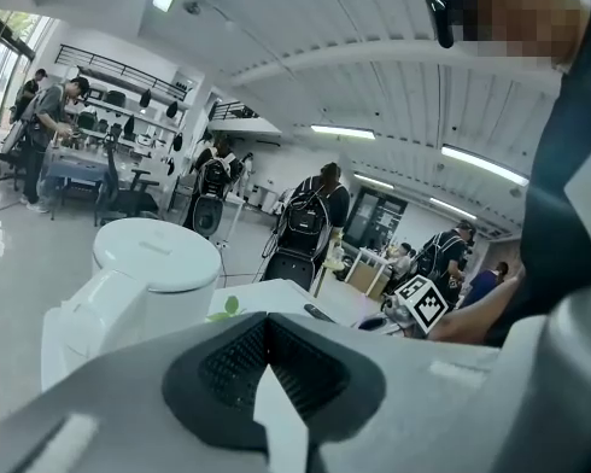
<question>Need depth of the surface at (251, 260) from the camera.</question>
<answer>Looks like 264.9 centimeters.</answer>
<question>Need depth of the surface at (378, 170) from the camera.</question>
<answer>Looks like 448.0 centimeters.</answer>
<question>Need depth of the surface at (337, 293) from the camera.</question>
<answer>Looks like 292.8 centimeters.</answer>
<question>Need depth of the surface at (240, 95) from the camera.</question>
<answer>Looks like 292.1 centimeters.</answer>
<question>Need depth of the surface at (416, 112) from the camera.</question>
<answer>Looks like 199.9 centimeters.</answer>
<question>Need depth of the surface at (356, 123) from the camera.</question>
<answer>Looks like 299.1 centimeters.</answer>
